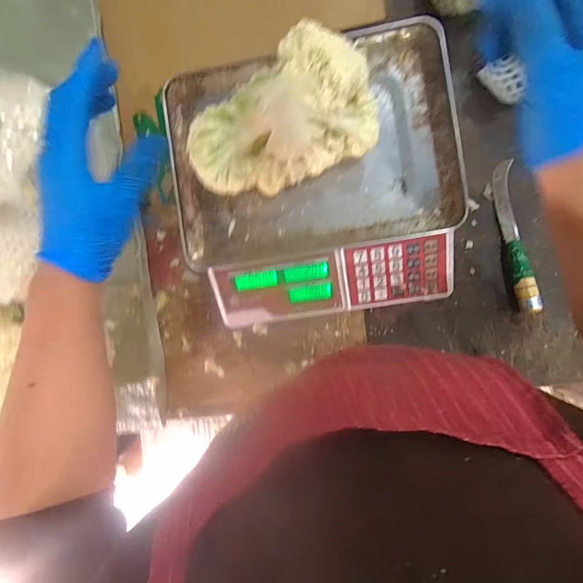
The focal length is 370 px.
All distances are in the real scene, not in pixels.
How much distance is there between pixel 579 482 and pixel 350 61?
1.146 feet

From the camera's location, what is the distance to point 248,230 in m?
0.437

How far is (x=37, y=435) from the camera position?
0.266m

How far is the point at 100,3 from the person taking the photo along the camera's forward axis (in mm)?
530

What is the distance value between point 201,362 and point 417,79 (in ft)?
1.511

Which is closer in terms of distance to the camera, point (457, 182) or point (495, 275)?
point (457, 182)

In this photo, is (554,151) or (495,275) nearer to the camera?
(554,151)

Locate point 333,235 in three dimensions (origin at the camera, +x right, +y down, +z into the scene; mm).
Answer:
(49, -65, 422)

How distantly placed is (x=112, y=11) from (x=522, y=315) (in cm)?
72.2

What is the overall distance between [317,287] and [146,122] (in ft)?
1.174

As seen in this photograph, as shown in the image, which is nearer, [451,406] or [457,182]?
[451,406]

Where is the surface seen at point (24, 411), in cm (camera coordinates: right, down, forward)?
(-19.4, 8.7, 26.5)

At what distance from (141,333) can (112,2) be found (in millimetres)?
487

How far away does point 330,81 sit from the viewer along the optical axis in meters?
0.329

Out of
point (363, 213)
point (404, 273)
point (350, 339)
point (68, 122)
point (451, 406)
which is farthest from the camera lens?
point (350, 339)

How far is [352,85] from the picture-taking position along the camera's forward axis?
33.5cm

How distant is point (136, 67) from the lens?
57.0 centimetres

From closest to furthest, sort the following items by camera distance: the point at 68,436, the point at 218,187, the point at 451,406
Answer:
1. the point at 451,406
2. the point at 68,436
3. the point at 218,187

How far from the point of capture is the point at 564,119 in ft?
0.819

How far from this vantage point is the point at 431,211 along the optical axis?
1.342 feet

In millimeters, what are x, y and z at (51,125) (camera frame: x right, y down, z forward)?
(-170, -118, 259)

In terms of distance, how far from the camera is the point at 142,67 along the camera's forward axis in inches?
22.52
